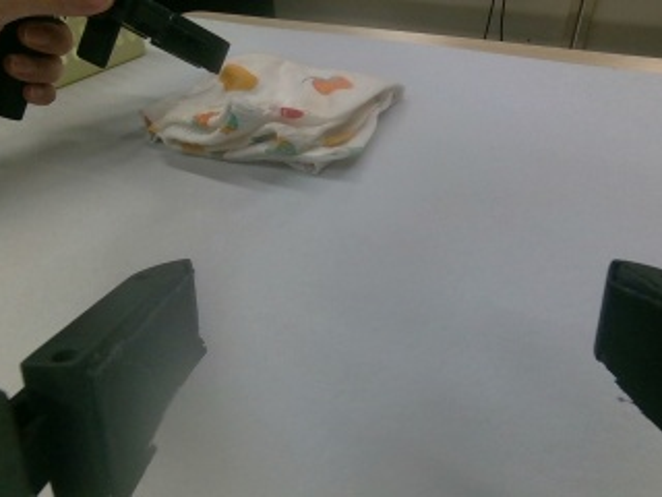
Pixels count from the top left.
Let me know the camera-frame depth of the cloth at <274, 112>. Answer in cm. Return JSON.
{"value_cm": 26.5}
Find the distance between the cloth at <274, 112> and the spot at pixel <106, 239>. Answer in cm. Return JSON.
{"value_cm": 11.4}
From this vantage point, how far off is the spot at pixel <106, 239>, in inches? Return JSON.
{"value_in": 9.3}
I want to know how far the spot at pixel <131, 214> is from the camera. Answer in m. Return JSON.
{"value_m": 0.252}
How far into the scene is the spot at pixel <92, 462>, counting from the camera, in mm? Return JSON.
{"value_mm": 62}
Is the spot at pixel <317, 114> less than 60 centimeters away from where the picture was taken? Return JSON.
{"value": true}
